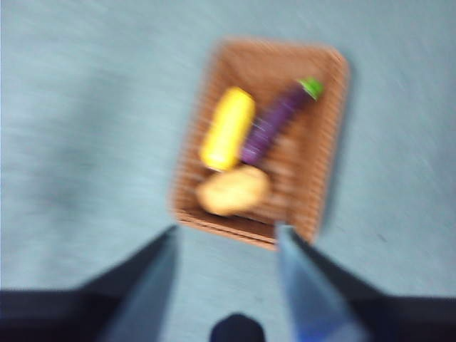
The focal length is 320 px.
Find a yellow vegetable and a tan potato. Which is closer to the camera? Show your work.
Yellow vegetable: pixel (235, 110), depth ≈ 47.5 cm
Tan potato: pixel (230, 192), depth ≈ 42.3 cm
Comparison: 42.3 < 47.5
Closer: tan potato
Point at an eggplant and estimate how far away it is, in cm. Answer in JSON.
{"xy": [308, 89], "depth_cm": 48.1}
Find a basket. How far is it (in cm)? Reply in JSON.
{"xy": [261, 67], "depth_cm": 50.9}
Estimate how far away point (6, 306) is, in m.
0.054
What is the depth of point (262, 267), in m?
0.093
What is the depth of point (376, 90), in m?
0.503
